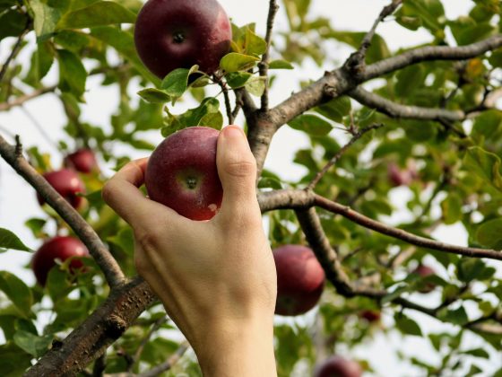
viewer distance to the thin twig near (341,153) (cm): 89.5
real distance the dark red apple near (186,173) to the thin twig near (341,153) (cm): 20.4
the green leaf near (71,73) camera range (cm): 99.9
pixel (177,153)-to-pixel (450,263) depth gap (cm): 38.0
